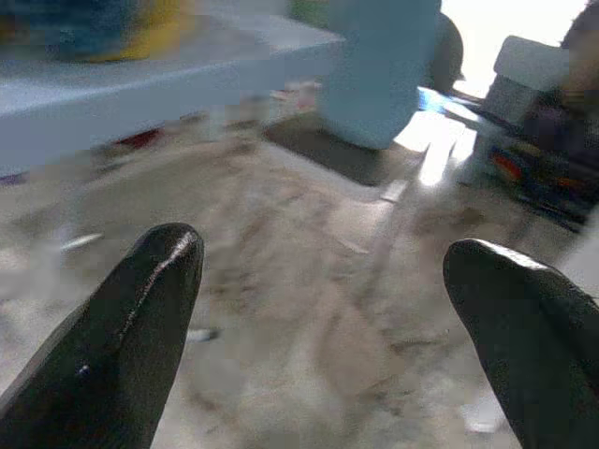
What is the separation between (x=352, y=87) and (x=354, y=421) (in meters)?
0.789

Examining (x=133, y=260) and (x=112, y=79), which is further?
(x=112, y=79)

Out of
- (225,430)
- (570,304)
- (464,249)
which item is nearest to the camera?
(570,304)

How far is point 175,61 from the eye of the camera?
0.317 meters

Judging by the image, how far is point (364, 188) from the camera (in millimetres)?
835

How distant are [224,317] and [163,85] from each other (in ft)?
2.478

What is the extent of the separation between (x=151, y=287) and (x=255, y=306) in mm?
965

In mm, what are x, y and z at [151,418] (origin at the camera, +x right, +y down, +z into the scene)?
(-29, 37, 72)

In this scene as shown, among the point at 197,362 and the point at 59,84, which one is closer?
the point at 59,84

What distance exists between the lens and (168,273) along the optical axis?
0.255ft

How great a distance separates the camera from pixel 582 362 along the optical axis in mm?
61

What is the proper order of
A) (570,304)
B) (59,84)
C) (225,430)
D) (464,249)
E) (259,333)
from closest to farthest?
(570,304)
(464,249)
(59,84)
(225,430)
(259,333)

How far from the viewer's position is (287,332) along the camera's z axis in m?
0.965

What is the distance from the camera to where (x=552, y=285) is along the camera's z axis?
2.78 inches

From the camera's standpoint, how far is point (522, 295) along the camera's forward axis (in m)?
0.074

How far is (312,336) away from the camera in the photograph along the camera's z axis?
3.191ft

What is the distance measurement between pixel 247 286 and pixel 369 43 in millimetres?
706

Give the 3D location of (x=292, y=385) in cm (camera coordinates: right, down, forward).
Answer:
(-2.1, 37.3, 86.8)

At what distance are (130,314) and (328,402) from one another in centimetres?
88.9

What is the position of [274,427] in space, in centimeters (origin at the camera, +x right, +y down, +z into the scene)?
(-5.8, 43.3, 80.2)

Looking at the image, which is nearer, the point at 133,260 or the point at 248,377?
the point at 133,260

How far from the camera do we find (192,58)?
329 millimetres

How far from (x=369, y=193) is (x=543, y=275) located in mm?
769
